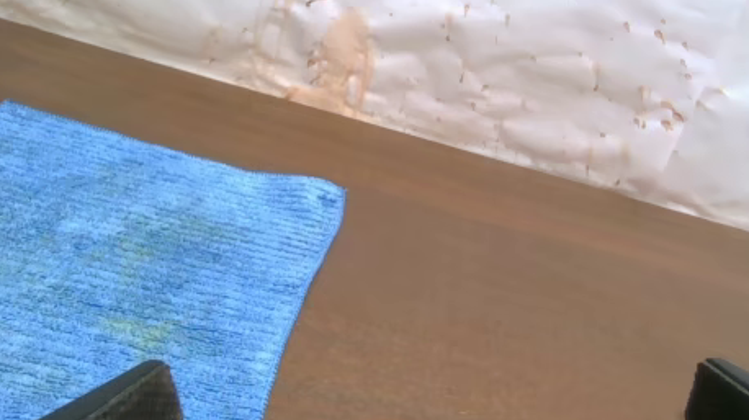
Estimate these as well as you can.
1. Could you work out how far sideways the hand has to go to line up with the cloth at (110, 252)? Tell me briefly.
20.8 centimeters to the left or so.
2. How far should I advance the hand so its fingertips are level with the cloth at (110, 252)? Tell me briefly.
19.7 centimeters in the pointing direction.
